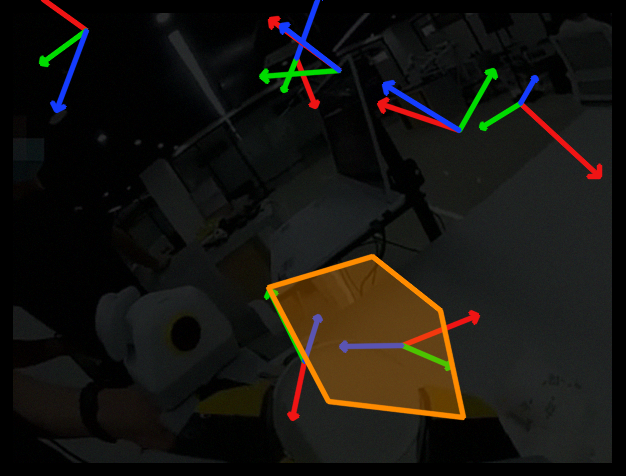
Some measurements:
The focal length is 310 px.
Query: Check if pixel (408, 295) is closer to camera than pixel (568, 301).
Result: No.
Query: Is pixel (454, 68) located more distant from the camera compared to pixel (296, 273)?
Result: Yes.
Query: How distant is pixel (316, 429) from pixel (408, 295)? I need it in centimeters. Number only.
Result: 48.2
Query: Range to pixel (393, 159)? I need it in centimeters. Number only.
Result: 62.8
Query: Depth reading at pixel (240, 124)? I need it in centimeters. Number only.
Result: 530.3
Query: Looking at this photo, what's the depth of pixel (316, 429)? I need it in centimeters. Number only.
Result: 8.9
